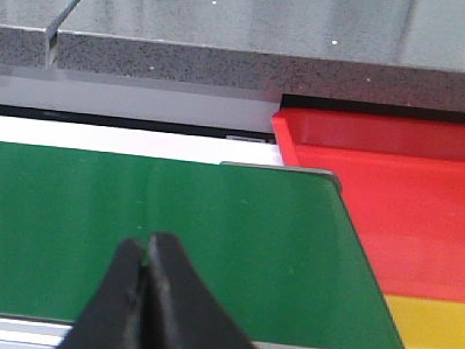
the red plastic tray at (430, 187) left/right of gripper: Right
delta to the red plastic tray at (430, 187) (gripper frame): Right by 24.5 cm / down by 15.2 cm / forward by 34.2 cm
